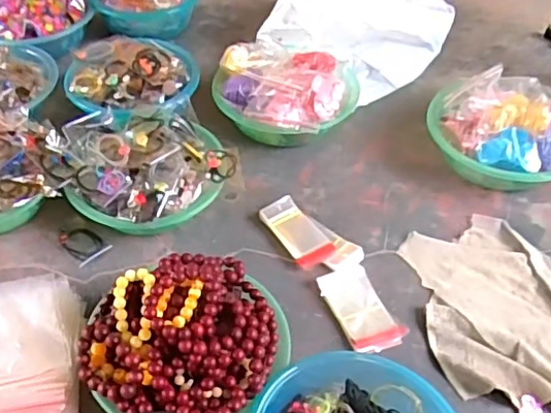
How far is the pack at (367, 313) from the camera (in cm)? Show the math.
Endpoints: (336, 269), (386, 349)
Physical size ≈ 12.5 cm
Apparent size = √((386 − 336)² + (349 − 269)²) = 94 px
Focal length ≈ 590 px
Distance from the camera = focal length × physical size / apparent size = 590 × 12.5 / 94 = 78.5 cm
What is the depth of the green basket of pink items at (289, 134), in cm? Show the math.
Endpoints: (211, 96), (359, 96)
Physical size ≈ 24.7 cm
Apparent size = 359 − 211 = 148 px
Distance from the camera = focal length × physical size / apparent size = 590 × 24.7 / 148 = 98.5 cm
